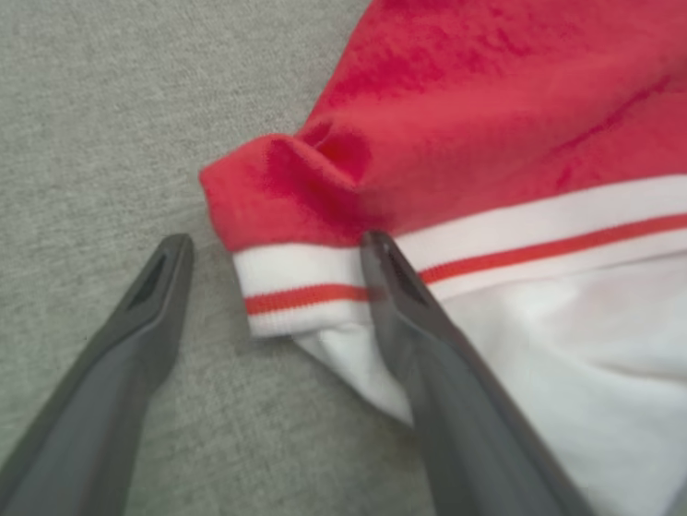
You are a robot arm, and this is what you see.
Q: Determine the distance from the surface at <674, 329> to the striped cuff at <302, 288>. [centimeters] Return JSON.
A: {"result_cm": 7.1}
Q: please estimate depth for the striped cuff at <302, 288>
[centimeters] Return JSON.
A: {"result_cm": 9.7}
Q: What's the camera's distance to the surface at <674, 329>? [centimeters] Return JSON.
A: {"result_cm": 9.0}
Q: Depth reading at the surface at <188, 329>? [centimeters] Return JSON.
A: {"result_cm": 9.7}
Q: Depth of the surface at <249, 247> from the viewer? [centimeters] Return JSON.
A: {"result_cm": 9.7}
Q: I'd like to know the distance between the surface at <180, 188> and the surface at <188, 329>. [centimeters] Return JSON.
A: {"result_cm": 3.9}
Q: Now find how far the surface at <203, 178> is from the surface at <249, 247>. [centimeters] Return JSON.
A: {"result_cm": 1.9}
